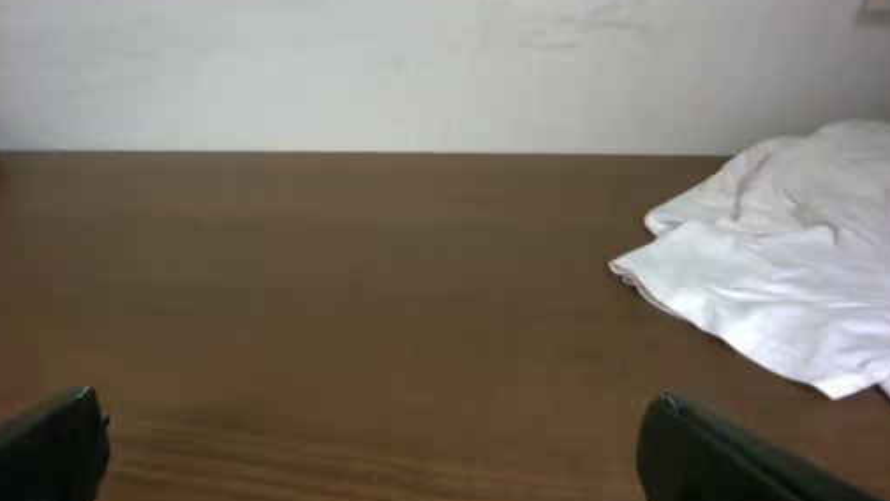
[INFO] the white garment seen at (x=790, y=260) horizontal offset from tool tip: right by 29.4 centimetres
[INFO] the white garment seen at (x=790, y=260) approach-axis distance ahead of gripper: 28.0 centimetres
